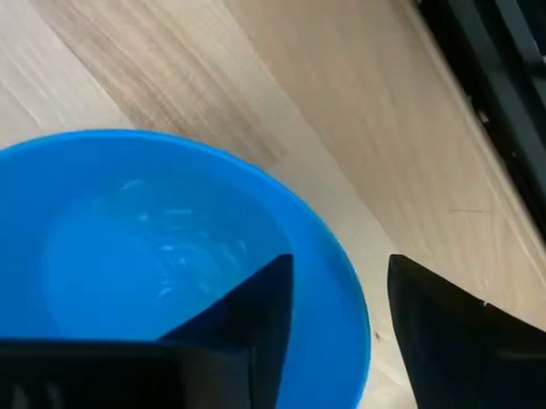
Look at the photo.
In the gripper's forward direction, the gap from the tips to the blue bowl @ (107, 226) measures 0.5 inches.
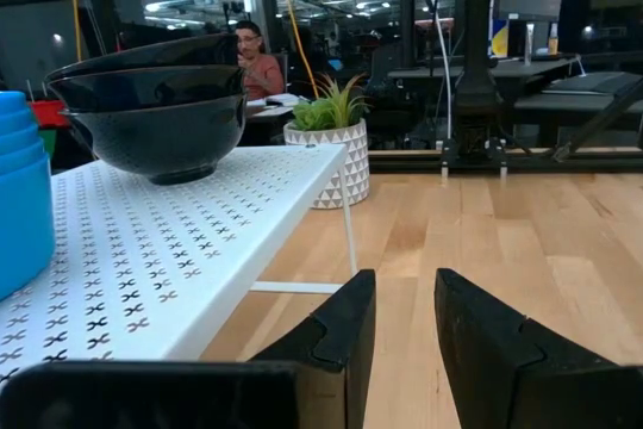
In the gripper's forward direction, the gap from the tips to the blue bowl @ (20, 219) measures 1.8 inches.
